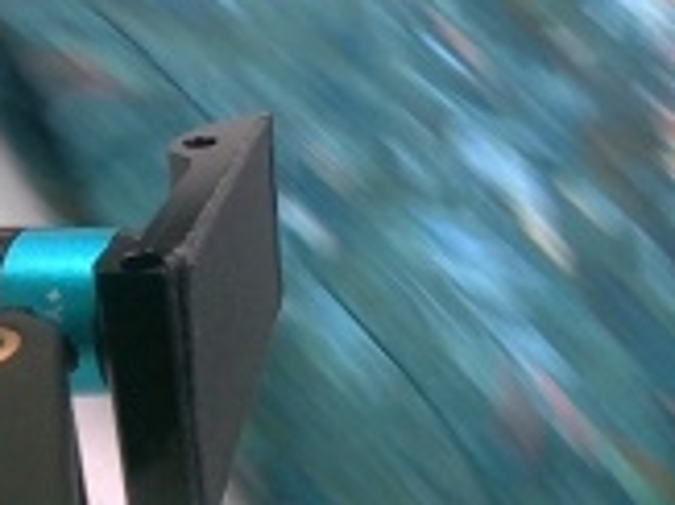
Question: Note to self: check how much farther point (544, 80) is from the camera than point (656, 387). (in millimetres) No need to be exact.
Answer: approx. 49 mm

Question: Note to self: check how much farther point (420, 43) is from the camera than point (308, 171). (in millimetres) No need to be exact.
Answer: approx. 36 mm

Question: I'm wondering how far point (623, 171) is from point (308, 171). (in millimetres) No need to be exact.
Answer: approx. 82 mm

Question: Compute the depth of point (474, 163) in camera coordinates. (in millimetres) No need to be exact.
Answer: approx. 204 mm

